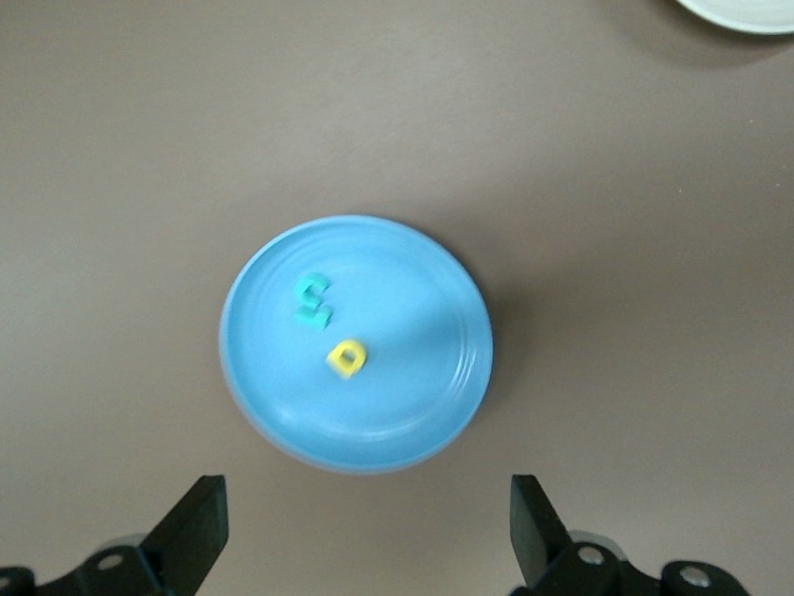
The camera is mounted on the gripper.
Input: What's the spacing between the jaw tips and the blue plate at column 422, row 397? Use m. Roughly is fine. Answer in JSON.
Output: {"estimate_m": 0.21}
